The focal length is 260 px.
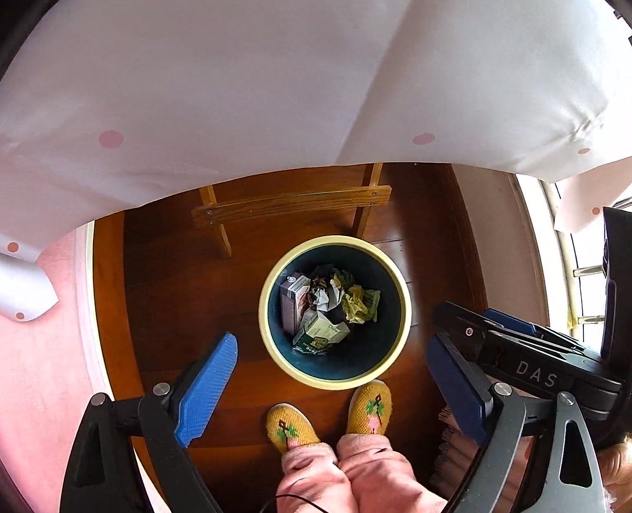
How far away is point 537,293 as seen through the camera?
475mm

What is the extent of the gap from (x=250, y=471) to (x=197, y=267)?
0.654 metres

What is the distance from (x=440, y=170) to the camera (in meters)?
0.800

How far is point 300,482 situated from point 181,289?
58.1cm

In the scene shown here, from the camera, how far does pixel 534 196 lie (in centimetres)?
47.4

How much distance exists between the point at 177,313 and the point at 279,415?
15.61 inches

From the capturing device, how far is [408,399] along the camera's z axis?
26.15 inches

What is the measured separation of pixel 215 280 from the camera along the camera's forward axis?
0.665 m

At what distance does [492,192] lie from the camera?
60.3 centimetres

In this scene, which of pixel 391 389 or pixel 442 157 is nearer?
pixel 442 157

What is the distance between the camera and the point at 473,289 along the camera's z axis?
0.743m

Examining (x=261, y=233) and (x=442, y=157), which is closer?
(x=442, y=157)

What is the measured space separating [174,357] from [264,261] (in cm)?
39.1

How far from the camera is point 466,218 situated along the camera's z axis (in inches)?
29.40

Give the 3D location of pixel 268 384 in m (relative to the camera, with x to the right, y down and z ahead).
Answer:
(-0.130, 0.345, 0.622)

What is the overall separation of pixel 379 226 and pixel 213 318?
54.1 centimetres

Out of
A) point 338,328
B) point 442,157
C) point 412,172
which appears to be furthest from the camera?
point 412,172

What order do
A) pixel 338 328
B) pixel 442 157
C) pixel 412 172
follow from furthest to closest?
pixel 412 172 > pixel 338 328 > pixel 442 157

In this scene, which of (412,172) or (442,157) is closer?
(442,157)

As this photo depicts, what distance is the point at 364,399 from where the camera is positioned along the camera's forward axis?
0.593 m

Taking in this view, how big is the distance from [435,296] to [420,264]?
0.374 ft

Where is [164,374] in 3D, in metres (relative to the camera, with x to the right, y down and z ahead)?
(-0.453, 0.346, 0.602)

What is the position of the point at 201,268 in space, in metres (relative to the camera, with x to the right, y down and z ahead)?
(-0.318, 0.033, 0.662)
